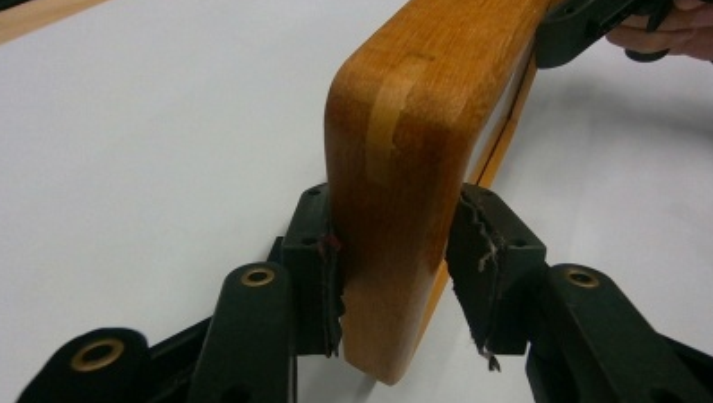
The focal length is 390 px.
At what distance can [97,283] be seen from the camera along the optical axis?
0.176 m

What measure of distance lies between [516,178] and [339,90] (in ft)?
0.653

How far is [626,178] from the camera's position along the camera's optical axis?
0.244 meters

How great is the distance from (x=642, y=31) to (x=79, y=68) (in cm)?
36.2

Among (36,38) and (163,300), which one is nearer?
(163,300)

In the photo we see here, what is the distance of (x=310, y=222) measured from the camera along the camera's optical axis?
82mm

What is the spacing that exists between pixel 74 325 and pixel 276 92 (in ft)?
0.591

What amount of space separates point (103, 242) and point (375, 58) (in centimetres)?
18.2

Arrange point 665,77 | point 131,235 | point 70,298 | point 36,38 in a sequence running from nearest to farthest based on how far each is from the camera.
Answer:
1. point 70,298
2. point 131,235
3. point 36,38
4. point 665,77

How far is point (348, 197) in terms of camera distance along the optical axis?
0.077m

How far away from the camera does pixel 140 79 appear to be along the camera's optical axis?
271 mm

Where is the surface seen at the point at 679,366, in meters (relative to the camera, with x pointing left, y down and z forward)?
(-0.041, 0.021, 0.049)

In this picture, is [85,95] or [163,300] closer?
[163,300]

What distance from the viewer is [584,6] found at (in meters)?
0.142

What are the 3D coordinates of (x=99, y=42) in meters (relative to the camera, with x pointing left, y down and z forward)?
(0.197, -0.122, 0.298)

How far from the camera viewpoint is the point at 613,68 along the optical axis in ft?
1.075

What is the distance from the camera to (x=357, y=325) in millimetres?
105

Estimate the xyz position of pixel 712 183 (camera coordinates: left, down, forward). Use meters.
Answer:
(-0.230, -0.012, 0.247)

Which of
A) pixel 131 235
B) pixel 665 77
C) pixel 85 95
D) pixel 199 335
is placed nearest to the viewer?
pixel 199 335

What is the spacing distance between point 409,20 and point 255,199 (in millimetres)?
155

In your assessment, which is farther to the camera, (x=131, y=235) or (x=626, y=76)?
(x=626, y=76)

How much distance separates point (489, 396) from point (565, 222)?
4.36 inches

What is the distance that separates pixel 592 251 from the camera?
0.207 metres
